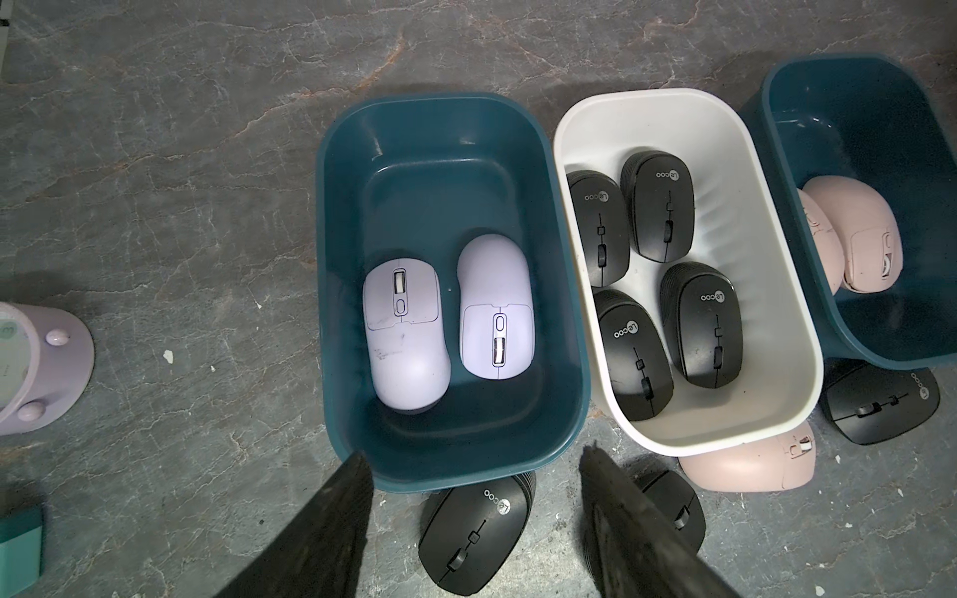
Looking through the camera, the white box located at 766,290 is about 25.9 centimetres away.
